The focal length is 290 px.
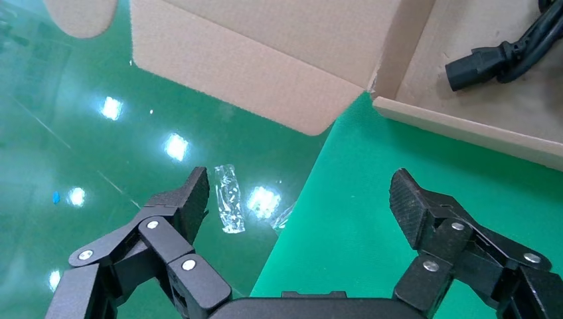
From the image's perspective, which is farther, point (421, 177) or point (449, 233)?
point (421, 177)

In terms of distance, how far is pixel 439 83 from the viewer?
229 millimetres

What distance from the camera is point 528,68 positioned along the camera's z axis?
0.193m

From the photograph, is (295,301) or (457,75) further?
(457,75)

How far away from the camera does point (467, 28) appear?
0.221m

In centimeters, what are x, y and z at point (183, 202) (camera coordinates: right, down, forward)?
(-4.1, 1.7, 12.1)

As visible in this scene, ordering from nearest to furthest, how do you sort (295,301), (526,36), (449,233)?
(295,301), (449,233), (526,36)

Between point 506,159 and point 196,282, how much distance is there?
0.226m

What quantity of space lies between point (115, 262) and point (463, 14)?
0.277 meters

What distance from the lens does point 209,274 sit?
0.265ft

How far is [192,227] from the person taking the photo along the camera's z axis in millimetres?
129

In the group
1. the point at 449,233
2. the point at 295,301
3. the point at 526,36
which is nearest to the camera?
the point at 295,301

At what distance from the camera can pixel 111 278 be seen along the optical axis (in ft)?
0.304

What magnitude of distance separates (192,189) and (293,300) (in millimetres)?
78

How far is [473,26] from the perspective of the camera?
219mm

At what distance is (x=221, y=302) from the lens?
0.073 metres

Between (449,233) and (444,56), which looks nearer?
(449,233)

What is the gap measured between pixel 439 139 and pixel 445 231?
14.6cm

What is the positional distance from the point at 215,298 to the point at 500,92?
0.239m

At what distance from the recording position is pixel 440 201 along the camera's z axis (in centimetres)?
12.5

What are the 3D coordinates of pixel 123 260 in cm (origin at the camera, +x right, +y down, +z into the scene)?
(-5.2, 3.2, 9.4)

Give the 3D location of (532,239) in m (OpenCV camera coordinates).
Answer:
(0.173, 0.053, 0.198)
